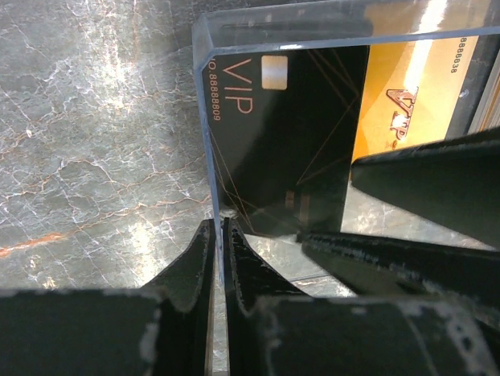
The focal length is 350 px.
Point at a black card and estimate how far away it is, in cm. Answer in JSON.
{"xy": [282, 94], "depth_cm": 12.4}
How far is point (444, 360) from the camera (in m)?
0.029
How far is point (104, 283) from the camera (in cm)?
22.3
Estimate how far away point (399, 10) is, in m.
0.132
